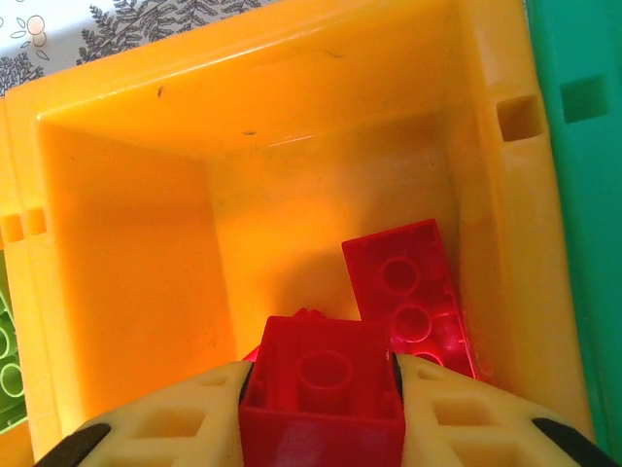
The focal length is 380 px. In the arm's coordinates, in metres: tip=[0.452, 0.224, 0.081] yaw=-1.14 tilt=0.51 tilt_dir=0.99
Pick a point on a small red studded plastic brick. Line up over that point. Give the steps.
Small red studded plastic brick: at (326, 394)
Spot straight below the gripper: (318, 377)
Gap right in the image ≈ 0.006 m
Gap up in the image ≈ 0.003 m
Image right, in the arm's axes = (cos(yaw), sin(yaw)) = (cos(-1.14), sin(-1.14)) = (0.418, -0.909)
Image up, in the arm's axes = (-sin(yaw), cos(yaw)) = (0.909, 0.418)
Move = gap right × image right + gap up × image up = 0.006 × (0.418, -0.909) + 0.003 × (0.909, 0.418) = (0.005, -0.004) m
New position = tip + move = (0.452, 0.224) + (0.005, -0.004) = (0.457, 0.220) m
Distance to move = √(0.005² + (-0.004)²) = 0.006 m
Lined up already (within 0.02 m)? 0.006 < 0.02, so yes
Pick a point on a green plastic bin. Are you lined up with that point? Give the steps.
Green plastic bin: at (583, 146)
Spot straight below the gripper: (318, 377)
Gap right in the image ≈ 0.052 m
Gap up in the image ≈ 0.050 m
Image right, in the arm's axes = (cos(yaw), sin(yaw)) = (cos(-1.14), sin(-1.14)) = (0.418, -0.909)
Image up, in the arm's axes = (-sin(yaw), cos(yaw)) = (0.909, 0.418)
Move = gap right × image right + gap up × image up = 0.052 × (0.418, -0.909) + 0.050 × (0.909, 0.418) = (0.067, -0.026) m
New position = tip + move = (0.452, 0.224) + (0.067, -0.026) = (0.519, 0.198) m
Distance to move = √(0.067² + (-0.026)²) = 0.072 m
Lined up (within 0.02 m)? 0.072 ≥ 0.02, so no
